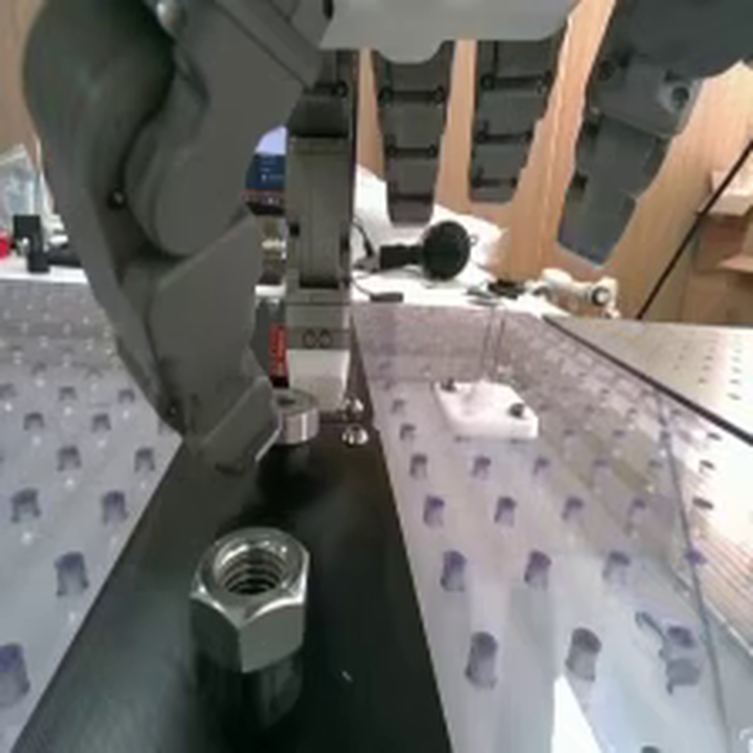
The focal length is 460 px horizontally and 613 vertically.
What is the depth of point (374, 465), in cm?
14.9
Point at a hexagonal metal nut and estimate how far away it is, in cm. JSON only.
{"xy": [247, 626], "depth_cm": 6.9}
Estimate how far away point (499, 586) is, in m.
0.119
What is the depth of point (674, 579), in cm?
12.6
